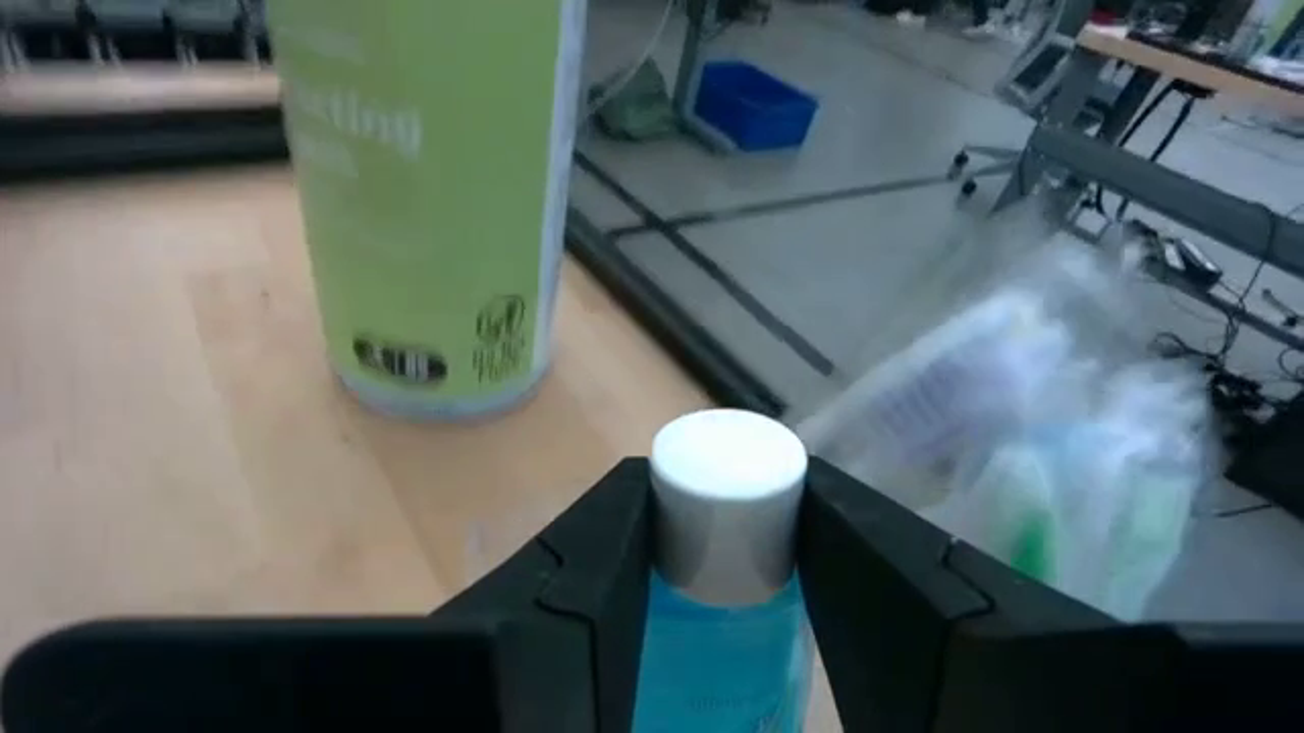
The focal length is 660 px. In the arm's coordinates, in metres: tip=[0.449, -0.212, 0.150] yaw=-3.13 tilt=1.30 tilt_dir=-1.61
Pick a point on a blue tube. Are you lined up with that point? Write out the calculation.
Blue tube: at (718, 560)
Going straight down, the gripper lands at: (720, 483)
Gap right in the picture ≈ -0.003 m
Gap up in the picture ≈ -0.019 m
Picture right, in the arm's axes = (cos(yaw), sin(yaw)) = (cos(-3.13), sin(-3.13)) = (-1.000, -0.012)
Picture up, in the arm's axes = (-sin(yaw), cos(yaw)) = (0.012, -1.000)
Move = gap right × picture right + gap up × picture up = -0.003 × (-1.000, -0.012) + (-0.019) × (0.012, -1.000) = (0.003, 0.019) m
Goal = tip + move = (0.449, -0.212) + (0.003, 0.019) = (0.452, -0.193) m
Distance to move = √(0.003² + 0.019²) = 0.019 m
Lined up (within 0.02 m)? 0.019 < 0.02, so yes
